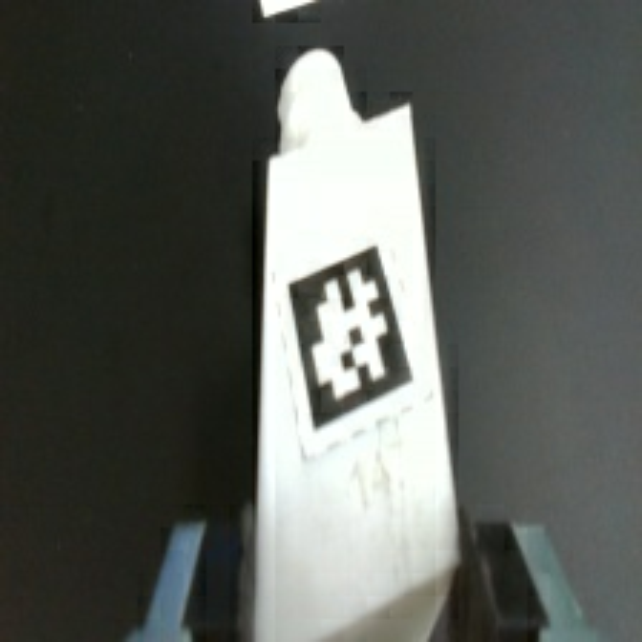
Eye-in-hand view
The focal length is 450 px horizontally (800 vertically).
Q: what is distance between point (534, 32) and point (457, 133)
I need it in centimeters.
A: 4.8 cm
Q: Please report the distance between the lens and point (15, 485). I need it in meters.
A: 0.117 m
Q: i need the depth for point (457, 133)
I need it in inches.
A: 6.3 in
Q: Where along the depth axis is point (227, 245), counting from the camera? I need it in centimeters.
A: 14.3 cm
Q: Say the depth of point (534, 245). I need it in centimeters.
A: 14.3 cm
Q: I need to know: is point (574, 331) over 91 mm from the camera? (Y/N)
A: Y
